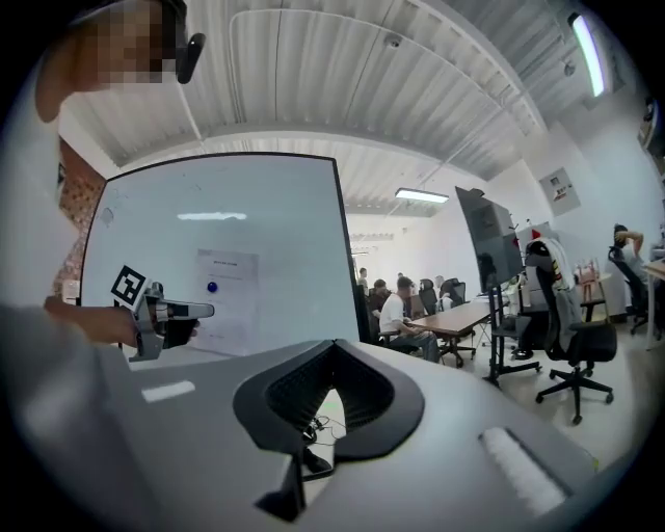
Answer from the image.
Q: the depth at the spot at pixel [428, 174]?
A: 2.24 m, roughly.
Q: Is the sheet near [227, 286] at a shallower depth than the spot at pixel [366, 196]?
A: yes
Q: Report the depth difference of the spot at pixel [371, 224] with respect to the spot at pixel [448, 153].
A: The spot at pixel [371, 224] is farther by 1.89 m.
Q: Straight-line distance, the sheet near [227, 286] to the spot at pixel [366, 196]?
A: It's about 3.13 m.
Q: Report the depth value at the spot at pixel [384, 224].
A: Maybe 3.76 m.
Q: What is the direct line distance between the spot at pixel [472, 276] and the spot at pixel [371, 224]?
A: Estimated: 2.45 m.
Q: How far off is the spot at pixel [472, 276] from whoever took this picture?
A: 2.39 m from the camera.
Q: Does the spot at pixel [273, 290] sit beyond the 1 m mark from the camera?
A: no
